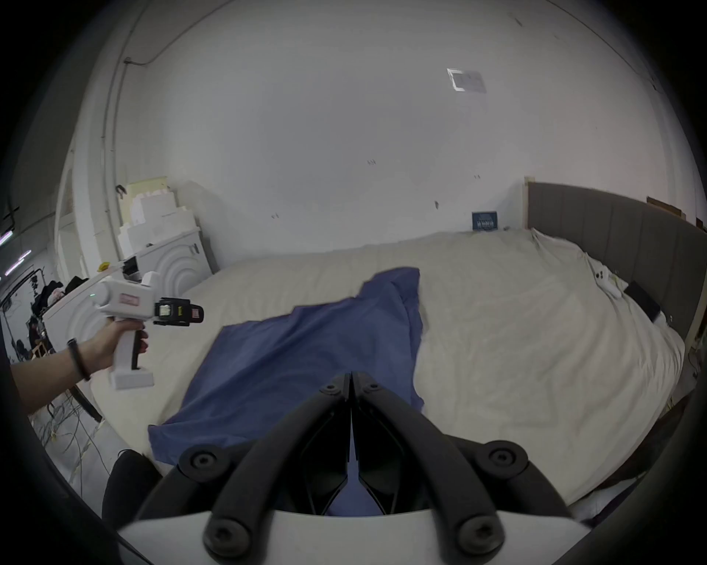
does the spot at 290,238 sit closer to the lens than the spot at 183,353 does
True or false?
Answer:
False
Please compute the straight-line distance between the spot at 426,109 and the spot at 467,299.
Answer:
1087 mm
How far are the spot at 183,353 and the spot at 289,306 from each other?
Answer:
371 mm
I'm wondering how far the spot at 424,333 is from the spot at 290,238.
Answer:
1104 mm
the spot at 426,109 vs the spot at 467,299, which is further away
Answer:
The spot at 426,109
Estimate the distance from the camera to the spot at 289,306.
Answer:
623 mm
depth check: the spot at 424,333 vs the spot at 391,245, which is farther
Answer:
The spot at 391,245
